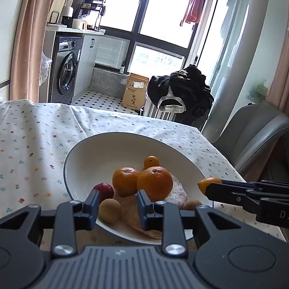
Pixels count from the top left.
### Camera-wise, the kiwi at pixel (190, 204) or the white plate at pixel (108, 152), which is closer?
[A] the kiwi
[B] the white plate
A

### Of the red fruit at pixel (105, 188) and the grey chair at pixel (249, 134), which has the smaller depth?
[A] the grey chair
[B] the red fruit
B

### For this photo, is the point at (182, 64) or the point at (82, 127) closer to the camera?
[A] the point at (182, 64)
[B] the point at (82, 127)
B

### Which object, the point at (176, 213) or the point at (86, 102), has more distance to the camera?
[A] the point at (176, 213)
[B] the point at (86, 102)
B

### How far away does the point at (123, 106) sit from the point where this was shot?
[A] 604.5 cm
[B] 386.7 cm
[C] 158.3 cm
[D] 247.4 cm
D

